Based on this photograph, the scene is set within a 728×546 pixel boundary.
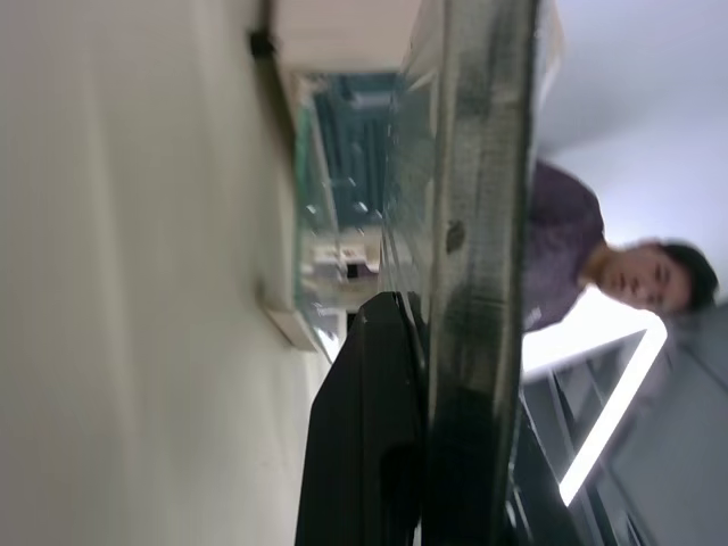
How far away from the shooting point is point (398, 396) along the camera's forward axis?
0.204 ft

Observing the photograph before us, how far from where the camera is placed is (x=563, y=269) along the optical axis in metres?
0.928

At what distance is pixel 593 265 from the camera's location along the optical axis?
3.070ft

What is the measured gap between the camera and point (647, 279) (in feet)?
2.977

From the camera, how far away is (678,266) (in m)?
0.902

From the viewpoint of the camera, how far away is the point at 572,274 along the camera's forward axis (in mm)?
938

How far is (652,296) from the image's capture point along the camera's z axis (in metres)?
0.911

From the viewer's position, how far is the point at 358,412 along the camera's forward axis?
0.203 feet

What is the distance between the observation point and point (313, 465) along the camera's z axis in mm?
58
